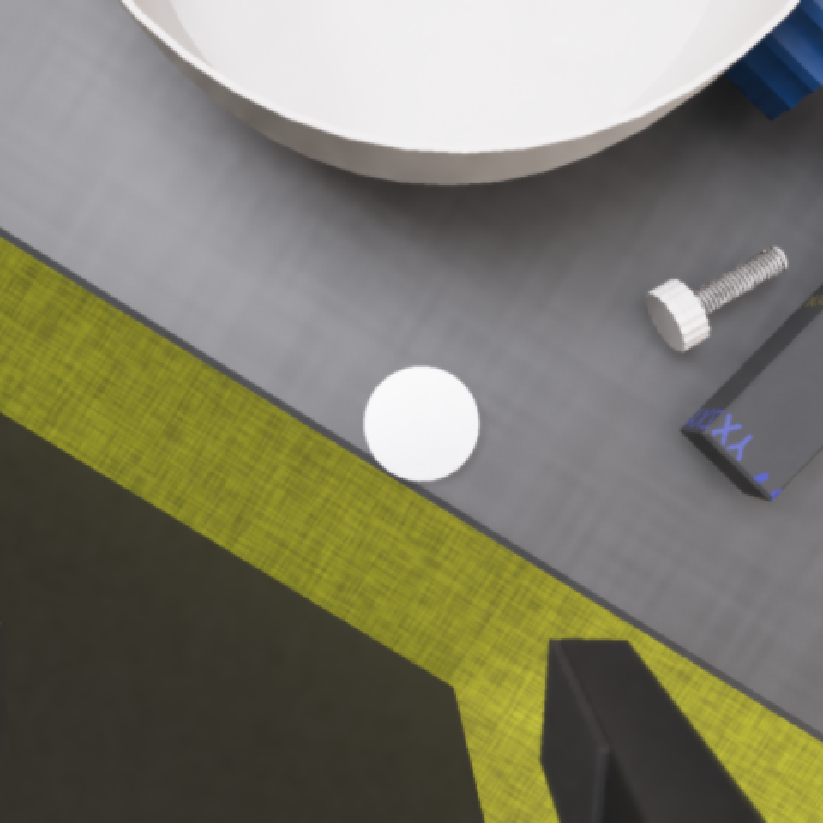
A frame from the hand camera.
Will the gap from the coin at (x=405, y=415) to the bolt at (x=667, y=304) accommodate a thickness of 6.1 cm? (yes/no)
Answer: No.
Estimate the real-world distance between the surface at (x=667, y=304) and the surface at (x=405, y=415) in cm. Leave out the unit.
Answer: 5.9
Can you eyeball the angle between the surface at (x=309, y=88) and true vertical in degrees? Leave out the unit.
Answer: 90
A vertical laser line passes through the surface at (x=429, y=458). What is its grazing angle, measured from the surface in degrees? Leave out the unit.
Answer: 90
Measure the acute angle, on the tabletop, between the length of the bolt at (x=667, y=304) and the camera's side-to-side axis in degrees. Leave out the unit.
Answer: 30
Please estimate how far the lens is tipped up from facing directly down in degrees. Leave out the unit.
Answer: 3
